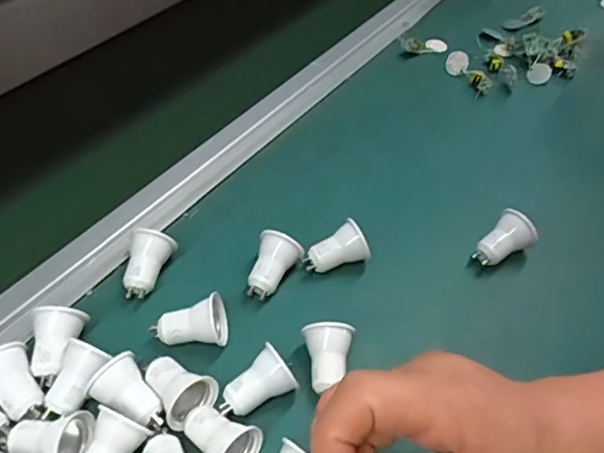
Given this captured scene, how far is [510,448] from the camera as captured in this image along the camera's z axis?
0.208 meters

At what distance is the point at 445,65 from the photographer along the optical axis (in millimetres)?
591

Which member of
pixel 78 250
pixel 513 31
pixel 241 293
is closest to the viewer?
pixel 241 293

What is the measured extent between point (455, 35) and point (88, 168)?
64.4 centimetres

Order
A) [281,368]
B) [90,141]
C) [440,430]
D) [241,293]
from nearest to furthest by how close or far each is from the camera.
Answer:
[440,430] → [281,368] → [241,293] → [90,141]

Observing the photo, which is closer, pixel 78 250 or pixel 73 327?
pixel 73 327

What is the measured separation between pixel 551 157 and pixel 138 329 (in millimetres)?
457

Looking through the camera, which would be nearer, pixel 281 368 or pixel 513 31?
pixel 281 368

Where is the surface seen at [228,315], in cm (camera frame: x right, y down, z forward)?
(-4.9, 6.0, 37.1)

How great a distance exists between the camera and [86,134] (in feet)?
3.049

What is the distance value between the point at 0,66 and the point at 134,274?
0.591m

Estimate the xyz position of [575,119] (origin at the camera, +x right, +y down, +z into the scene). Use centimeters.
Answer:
(29.2, -11.4, 57.2)

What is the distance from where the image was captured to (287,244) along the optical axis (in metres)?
0.382

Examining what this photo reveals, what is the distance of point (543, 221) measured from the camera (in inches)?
23.43

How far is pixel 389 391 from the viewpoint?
7.97 inches

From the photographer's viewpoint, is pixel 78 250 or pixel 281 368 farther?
pixel 78 250

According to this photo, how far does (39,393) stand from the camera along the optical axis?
32.8 centimetres

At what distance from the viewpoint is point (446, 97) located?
595mm

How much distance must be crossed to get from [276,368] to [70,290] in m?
0.167

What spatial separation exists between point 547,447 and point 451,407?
0.046 metres

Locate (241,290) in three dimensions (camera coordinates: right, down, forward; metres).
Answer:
(-0.043, 0.045, 0.386)

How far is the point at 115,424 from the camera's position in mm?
298

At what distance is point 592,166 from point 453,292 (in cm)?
20.3
